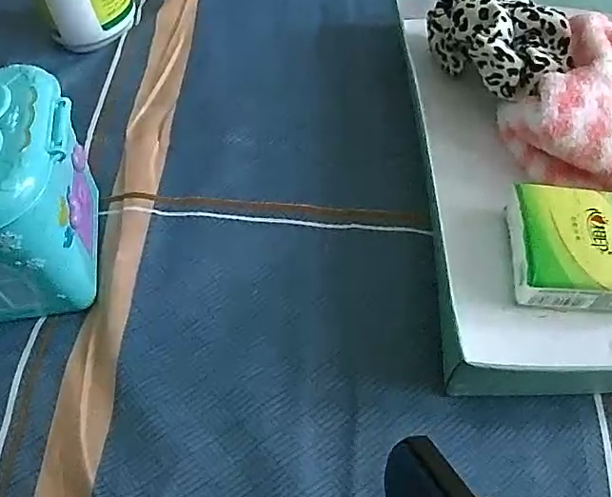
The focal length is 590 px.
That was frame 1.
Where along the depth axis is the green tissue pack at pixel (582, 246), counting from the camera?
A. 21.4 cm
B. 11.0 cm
A. 21.4 cm

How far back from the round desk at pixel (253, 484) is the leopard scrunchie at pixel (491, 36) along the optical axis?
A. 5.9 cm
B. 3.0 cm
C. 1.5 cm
A. 5.9 cm

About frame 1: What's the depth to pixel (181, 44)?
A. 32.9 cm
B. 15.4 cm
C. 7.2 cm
A. 32.9 cm

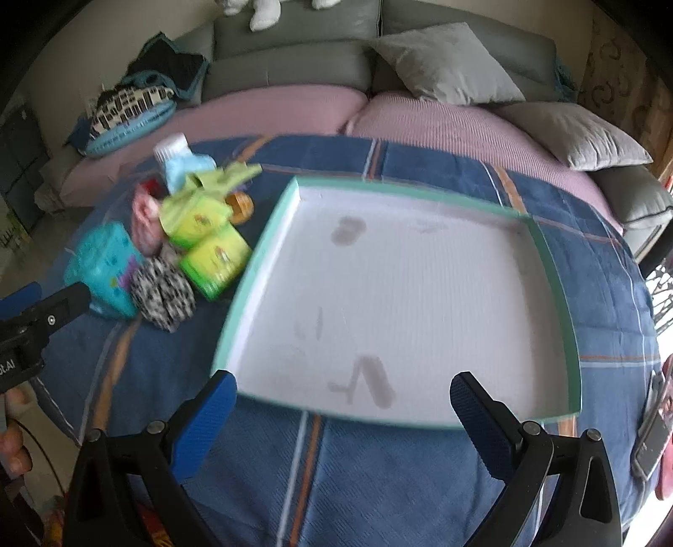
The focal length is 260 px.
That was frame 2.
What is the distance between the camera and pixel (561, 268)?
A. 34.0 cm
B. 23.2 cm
B. 23.2 cm

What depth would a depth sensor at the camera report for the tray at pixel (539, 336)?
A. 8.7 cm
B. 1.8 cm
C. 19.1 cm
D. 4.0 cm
C. 19.1 cm

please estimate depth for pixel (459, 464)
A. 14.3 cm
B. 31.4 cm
A. 14.3 cm

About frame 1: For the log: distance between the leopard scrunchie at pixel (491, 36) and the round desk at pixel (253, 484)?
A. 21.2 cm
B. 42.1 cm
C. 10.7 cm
A. 21.2 cm

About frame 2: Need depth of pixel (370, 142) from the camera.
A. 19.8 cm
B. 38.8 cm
B. 38.8 cm

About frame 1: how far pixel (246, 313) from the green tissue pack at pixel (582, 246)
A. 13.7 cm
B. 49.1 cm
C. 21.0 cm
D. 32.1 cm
A. 13.7 cm

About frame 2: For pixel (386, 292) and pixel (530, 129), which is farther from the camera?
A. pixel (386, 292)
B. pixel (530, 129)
B. pixel (530, 129)

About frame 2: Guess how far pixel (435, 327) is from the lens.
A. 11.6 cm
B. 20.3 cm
B. 20.3 cm

